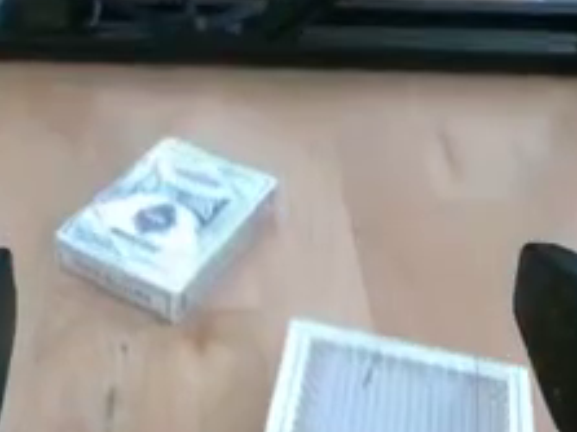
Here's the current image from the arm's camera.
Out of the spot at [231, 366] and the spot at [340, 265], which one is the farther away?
the spot at [340, 265]
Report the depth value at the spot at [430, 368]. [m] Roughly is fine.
0.33 m
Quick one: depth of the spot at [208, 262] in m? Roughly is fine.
0.36 m
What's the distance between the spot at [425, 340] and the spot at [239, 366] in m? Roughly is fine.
0.08 m
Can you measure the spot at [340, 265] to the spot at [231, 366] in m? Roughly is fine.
0.08 m
